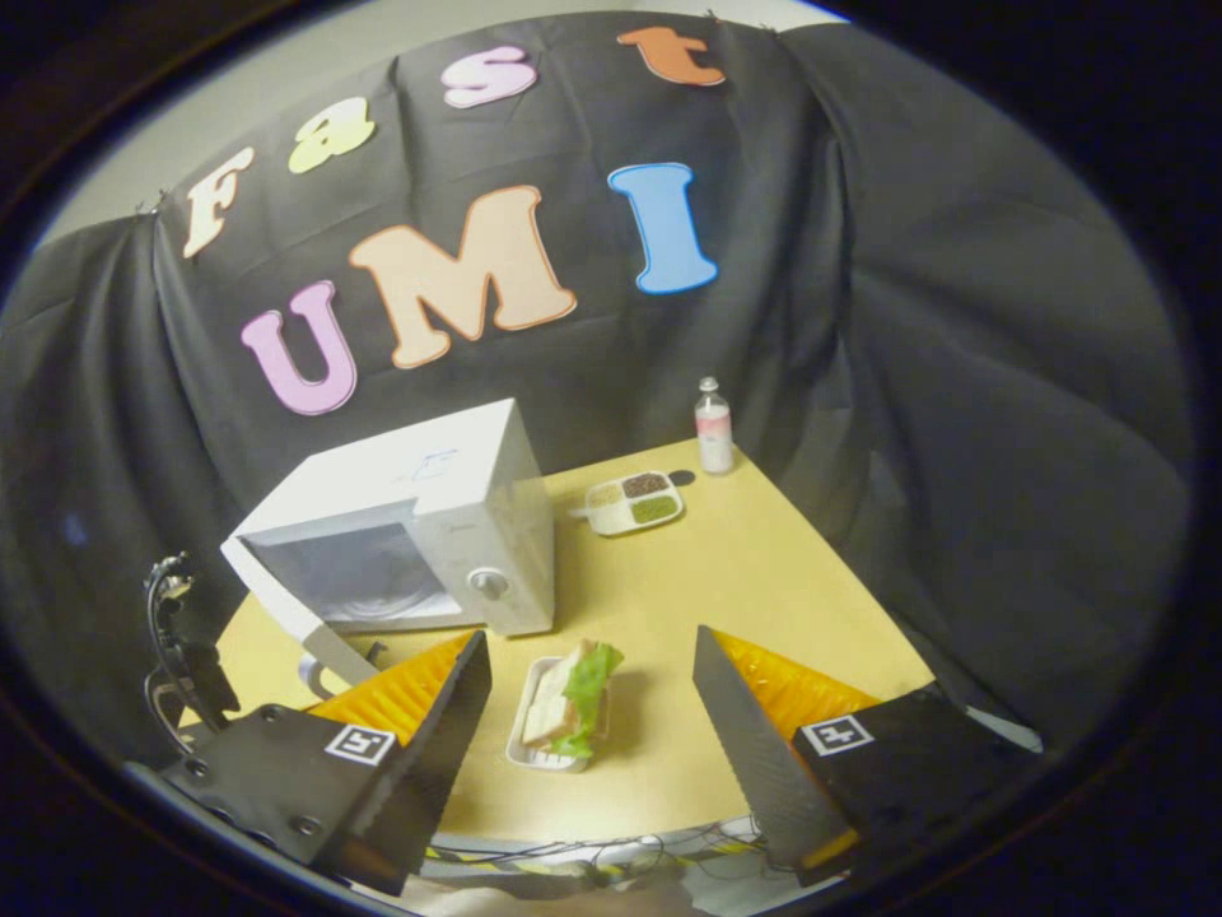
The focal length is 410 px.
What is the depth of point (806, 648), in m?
0.370
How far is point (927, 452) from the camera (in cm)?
61.3
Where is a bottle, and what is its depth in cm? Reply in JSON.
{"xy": [713, 415], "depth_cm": 66.9}
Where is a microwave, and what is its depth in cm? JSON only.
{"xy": [441, 536], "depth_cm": 40.0}
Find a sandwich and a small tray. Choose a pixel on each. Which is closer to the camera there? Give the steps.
Sandwich: pixel (565, 708), depth ~ 27.1 cm
Small tray: pixel (633, 494), depth ~ 72.6 cm
Depths: 27.1 < 72.6
Closer: sandwich
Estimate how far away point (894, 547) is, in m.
0.775
